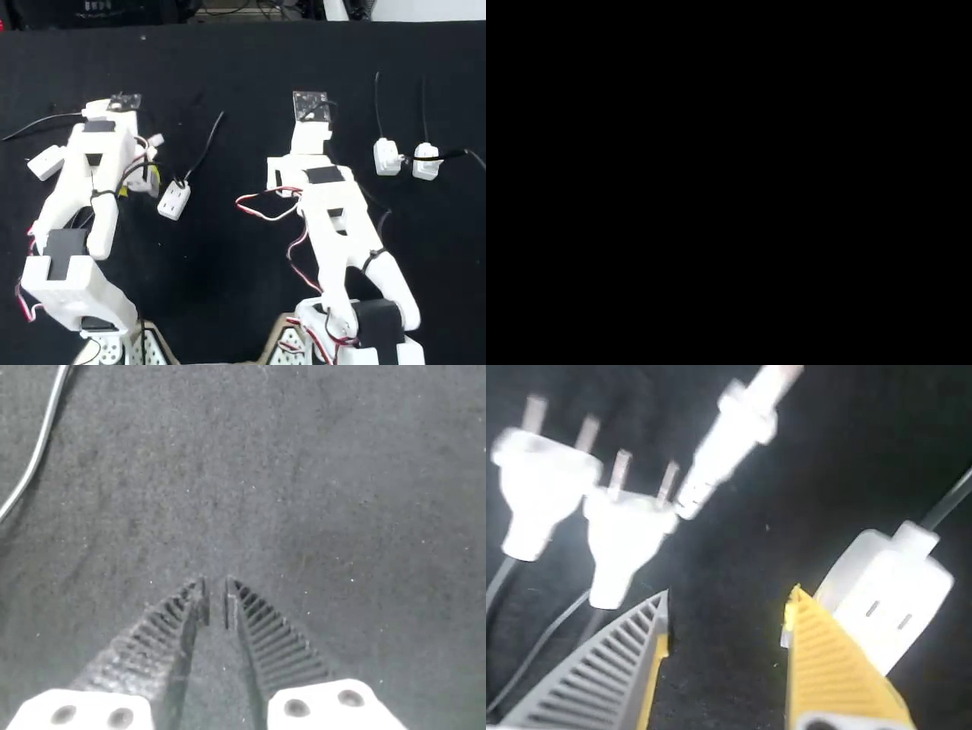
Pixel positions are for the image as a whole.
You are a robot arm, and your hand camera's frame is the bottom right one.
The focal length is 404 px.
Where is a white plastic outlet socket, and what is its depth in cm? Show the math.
Pixel: (888, 593)
Opposite edges: (845, 550), (930, 620)
Apparent size = sqrt((930 - 845)**2 + (620 - 550)**2) = 110 px
Actual size ~ 3.7 cm
Distance from the camera = focal length * actual size / apparent size = 404 * 3.7 / 110 = 13.6 cm
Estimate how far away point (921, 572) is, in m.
0.129
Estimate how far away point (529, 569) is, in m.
0.131
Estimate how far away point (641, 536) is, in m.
0.117
